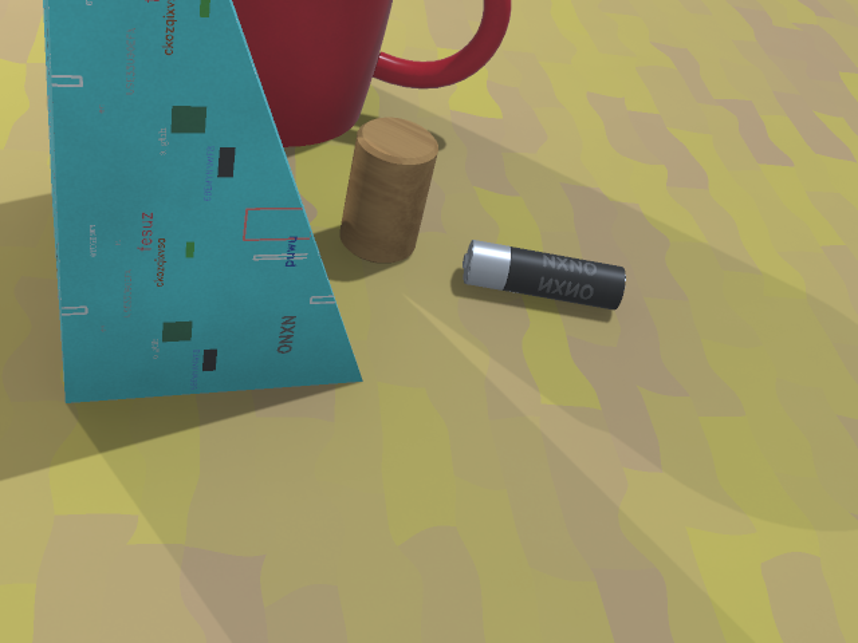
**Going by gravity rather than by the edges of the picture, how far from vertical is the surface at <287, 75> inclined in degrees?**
4

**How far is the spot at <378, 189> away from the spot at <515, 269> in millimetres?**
50

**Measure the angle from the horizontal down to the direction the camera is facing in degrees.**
40

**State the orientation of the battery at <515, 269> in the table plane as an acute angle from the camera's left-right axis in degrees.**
2

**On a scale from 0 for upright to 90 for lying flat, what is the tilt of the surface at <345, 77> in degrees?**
5

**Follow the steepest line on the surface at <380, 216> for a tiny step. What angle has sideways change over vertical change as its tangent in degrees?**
0

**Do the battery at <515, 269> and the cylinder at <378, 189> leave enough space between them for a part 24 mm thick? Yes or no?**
No.

